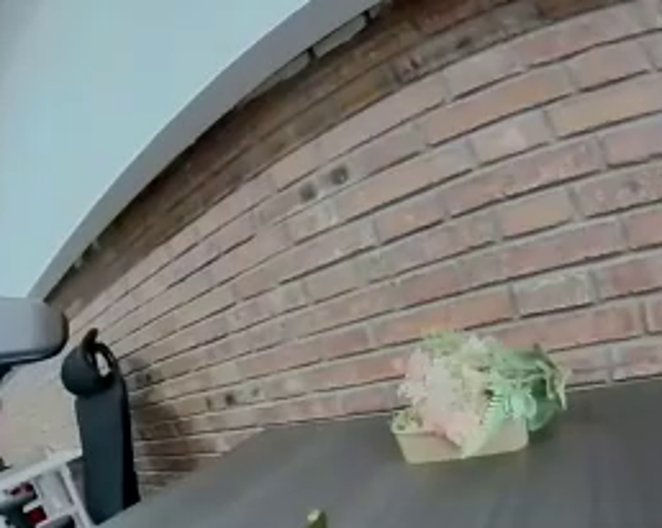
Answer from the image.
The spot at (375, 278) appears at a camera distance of 27.5 inches.
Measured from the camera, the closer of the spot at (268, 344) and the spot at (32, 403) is the spot at (268, 344).
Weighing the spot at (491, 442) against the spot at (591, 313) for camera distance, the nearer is the spot at (491, 442).
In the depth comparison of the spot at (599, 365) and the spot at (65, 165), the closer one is the spot at (599, 365).
